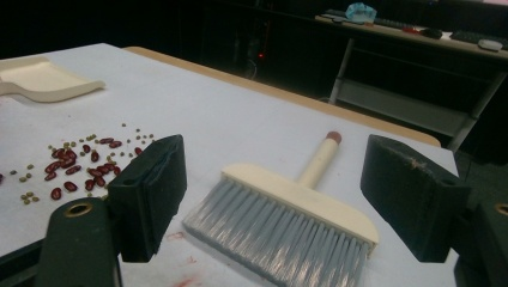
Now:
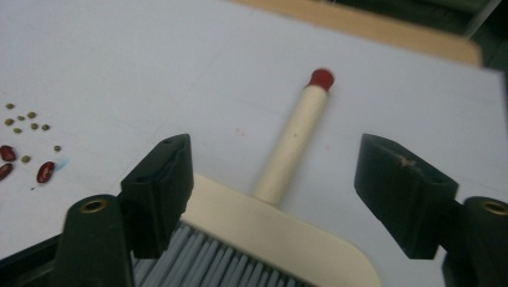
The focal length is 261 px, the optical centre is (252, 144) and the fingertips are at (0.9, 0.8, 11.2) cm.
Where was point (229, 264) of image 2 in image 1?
[282, 216]
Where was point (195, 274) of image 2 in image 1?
[259, 221]
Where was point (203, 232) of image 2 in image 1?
[266, 196]
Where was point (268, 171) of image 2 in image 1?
[304, 176]
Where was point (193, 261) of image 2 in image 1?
[259, 211]
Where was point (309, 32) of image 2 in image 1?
[323, 116]
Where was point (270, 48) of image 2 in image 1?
[298, 121]
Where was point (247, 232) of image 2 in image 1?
[295, 196]
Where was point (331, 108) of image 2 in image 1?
[339, 155]
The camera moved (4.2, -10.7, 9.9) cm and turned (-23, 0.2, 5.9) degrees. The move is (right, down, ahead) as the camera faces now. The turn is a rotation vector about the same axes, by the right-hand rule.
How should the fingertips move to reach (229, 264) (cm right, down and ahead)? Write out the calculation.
Same point in image 1: (282, 216)
Lens distortion: small
With the camera's turn undone = (282, 216) rotated by (23, -0.2, -5.9) degrees = (282, 106)
Parallax in y = 106 - 264 = -158 px
Pixels from centre = 106 - 144 = -38 px
Depth = (focal length * move down - pixels from centre * move ahead) / parallax = (261 * (-10.7) - (-38) * 9.9) / (-158) = (-2792.7 - (-376.2)) / (-158) = -2416.5 / (-158) = 15.3 cm
Right of the camera = (x - centre x) * depth / focal length = (229 - 252) * 15.3 / 261 = -1.3 cm
Down from the camera = (y - centre y) * depth / focal length = (264 - 144) * 15.3 / 261 = 7.0 cm
From the fingertips = (right, down, depth) - fingertips = (-1.3, 7.0, 15.3) - (0.9, 0.8, 11.2) = (-2.2, 6.2, 4.1) cm
Would the fingertips close on that exact spot? no
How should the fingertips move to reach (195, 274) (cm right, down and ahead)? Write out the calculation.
Same point in image 1: (259, 221)
Lens distortion: small
With the camera's turn undone = (259, 221) rotated by (23, -0.2, -5.9) degrees = (260, 113)
Parallax in y = 113 - 274 = -161 px
Pixels from centre = 113 - 144 = -31 px
Depth = (focal length * move down - pixels from centre * move ahead) / parallax = (261 * (-10.7) - (-31) * 9.9) / (-161) = (-2792.7 - (-306.9)) / (-161) = -2485.8 / (-161) = 15.4 cm
Right of the camera = (x - centre x) * depth / focal length = (195 - 252) * 15.4 / 261 = -3.4 cm
Down from the camera = (y - centre y) * depth / focal length = (274 - 144) * 15.4 / 261 = 7.7 cm
From the fingertips = (right, down, depth) - fingertips = (-3.4, 7.7, 15.4) - (0.9, 0.8, 11.2) = (-4.3, 6.9, 4.2) cm
Would the fingertips close on that exact spot? no
